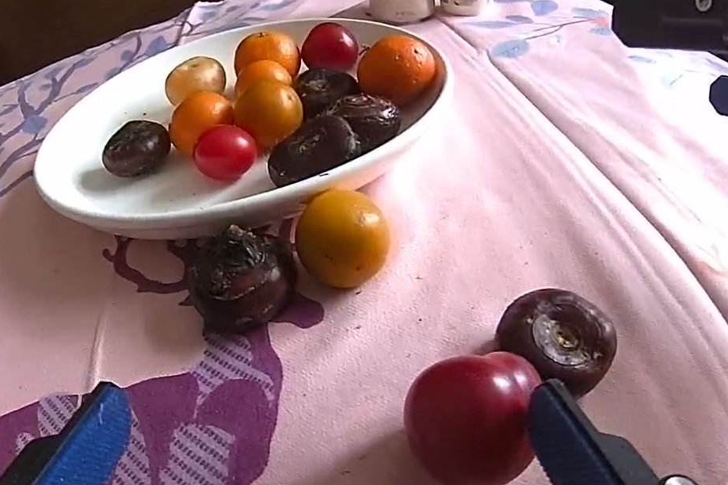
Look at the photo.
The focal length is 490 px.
Any idea how wide the dark chestnut at [244, 278] is?
a) 40 mm
b) 83 mm
c) 172 mm
d) 19 mm
Answer:
a
The red plum at [466, 421] or the dark chestnut at [244, 278], farther from camera?
a) the red plum
b) the dark chestnut
Answer:
b
